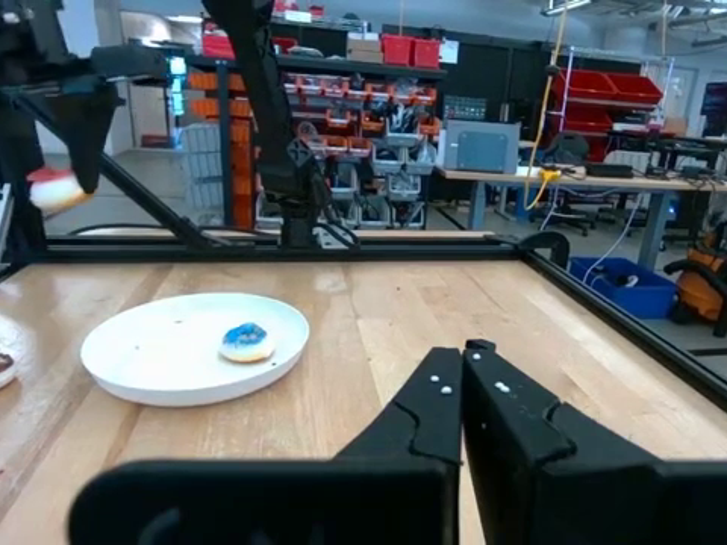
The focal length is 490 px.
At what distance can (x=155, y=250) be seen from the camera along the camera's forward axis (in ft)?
2.38

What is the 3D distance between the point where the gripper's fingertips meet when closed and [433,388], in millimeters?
30

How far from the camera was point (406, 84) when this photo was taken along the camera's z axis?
2431 millimetres

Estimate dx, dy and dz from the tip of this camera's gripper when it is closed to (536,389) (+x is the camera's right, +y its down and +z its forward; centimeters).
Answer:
(0.7, 0.1, -3.0)

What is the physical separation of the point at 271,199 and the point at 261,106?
0.448 feet

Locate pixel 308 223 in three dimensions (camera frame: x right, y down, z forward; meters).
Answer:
(-0.079, -0.073, 0.736)

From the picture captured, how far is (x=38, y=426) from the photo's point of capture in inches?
14.76

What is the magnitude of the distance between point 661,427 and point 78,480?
419 mm

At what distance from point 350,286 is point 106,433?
1.137 feet

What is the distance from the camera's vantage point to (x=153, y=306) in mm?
527

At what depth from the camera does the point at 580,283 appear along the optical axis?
2.111 ft

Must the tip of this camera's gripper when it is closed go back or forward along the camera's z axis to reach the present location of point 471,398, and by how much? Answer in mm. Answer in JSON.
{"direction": "back", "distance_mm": 22}

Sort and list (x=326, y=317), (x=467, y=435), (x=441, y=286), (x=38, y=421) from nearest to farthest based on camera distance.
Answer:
(x=467, y=435)
(x=38, y=421)
(x=326, y=317)
(x=441, y=286)

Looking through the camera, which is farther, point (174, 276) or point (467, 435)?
point (174, 276)

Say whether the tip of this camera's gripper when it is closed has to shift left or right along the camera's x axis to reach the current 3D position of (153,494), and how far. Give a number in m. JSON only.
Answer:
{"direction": "left", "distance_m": 0.036}

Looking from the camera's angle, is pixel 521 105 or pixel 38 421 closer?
pixel 38 421

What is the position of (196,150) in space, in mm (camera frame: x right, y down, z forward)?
(-916, -674, 2805)

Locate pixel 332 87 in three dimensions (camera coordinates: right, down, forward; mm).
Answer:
(-145, -899, 2400)

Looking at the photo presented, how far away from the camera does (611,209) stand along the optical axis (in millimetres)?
3843

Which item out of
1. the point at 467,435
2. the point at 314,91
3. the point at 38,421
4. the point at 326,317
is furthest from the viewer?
the point at 314,91

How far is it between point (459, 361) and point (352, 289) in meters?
0.55

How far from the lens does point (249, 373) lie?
432 mm

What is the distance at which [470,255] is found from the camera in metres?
0.77

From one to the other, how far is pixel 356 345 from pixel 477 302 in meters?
0.19

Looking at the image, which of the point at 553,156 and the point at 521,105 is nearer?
the point at 553,156

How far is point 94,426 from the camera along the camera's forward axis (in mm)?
375

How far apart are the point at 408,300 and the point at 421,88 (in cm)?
206.8
